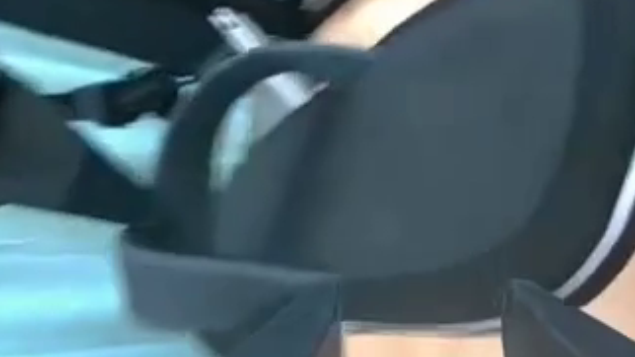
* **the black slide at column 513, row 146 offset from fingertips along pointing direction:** 6.6 centimeters
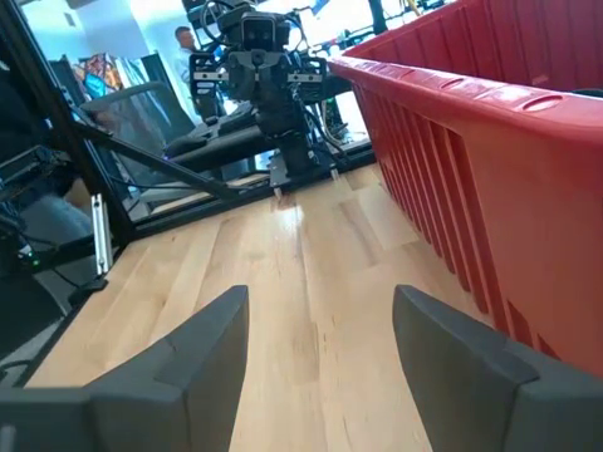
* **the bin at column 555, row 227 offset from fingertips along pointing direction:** 3.7 centimeters
